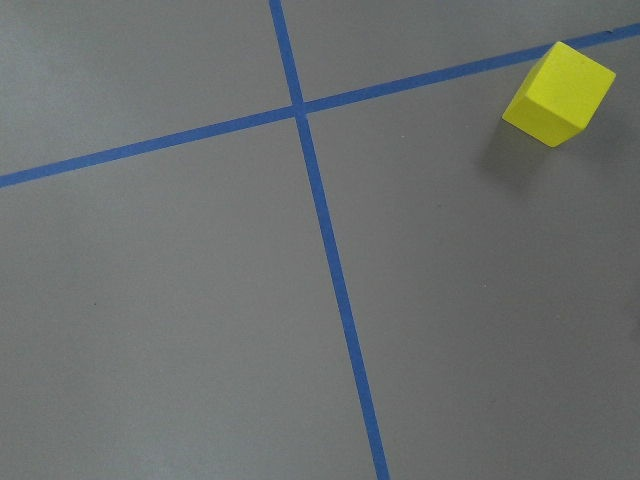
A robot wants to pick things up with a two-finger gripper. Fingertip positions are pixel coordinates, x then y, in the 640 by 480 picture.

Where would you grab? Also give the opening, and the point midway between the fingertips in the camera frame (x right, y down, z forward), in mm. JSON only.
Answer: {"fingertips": [[512, 76], [592, 121]], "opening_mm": 72, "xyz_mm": [185, -114, 368]}

